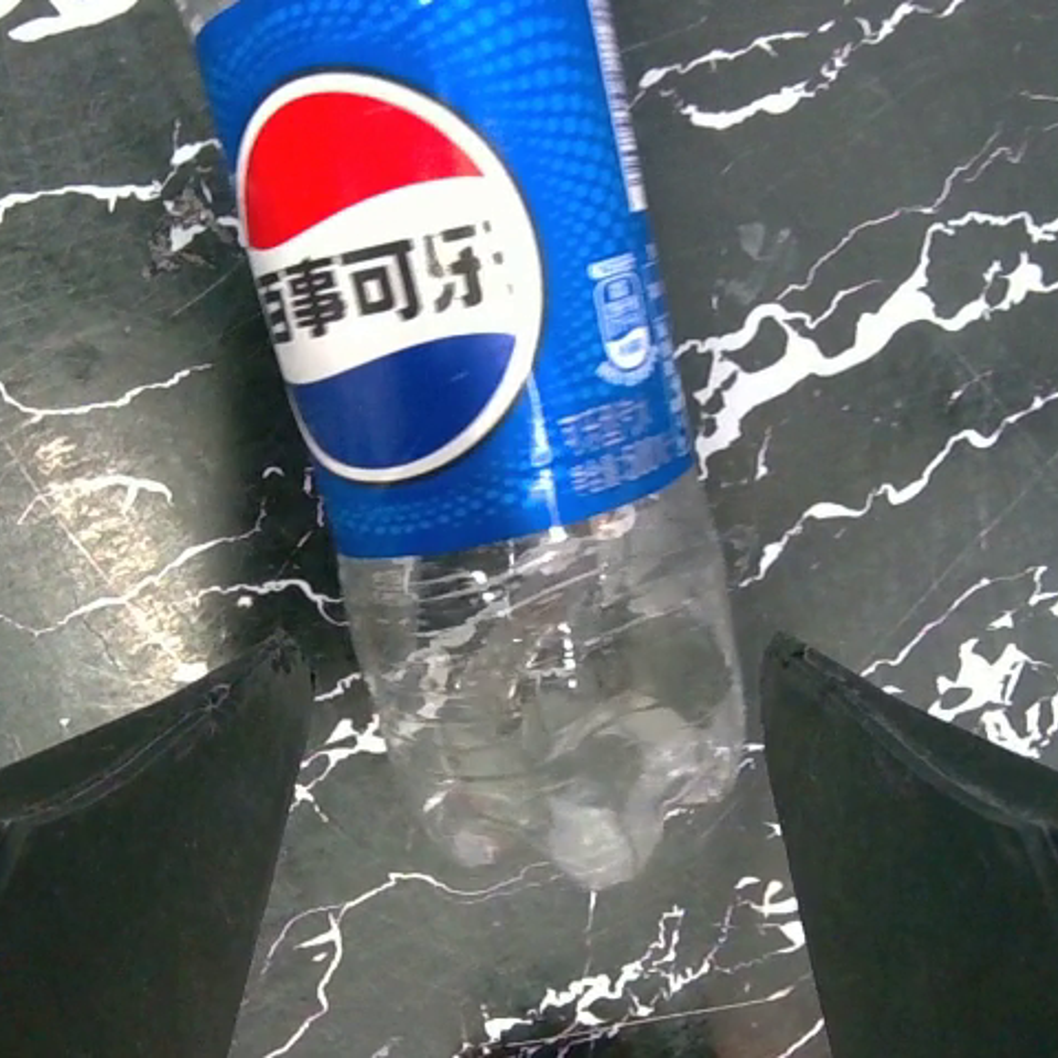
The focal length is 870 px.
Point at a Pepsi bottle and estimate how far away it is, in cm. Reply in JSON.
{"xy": [435, 155], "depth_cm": 10.6}
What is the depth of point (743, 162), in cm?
17.3
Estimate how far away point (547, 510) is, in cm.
12.3
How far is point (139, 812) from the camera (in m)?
0.086
